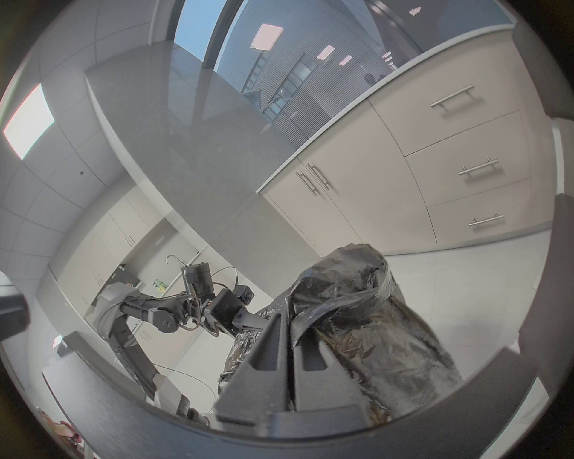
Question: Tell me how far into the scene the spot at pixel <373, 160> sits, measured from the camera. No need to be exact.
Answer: Roughly 481 millimeters.

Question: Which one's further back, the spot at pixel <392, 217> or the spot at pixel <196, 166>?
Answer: The spot at pixel <196, 166>.

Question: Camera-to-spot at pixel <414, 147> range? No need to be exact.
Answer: Roughly 363 millimeters.

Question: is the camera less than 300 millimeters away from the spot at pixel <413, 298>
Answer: No.

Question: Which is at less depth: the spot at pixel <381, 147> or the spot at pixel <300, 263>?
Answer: The spot at pixel <381, 147>.

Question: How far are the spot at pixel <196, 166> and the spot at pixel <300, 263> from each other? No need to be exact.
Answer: Roughly 911 millimeters.

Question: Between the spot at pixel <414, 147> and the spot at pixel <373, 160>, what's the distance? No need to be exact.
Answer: Roughly 149 millimeters.

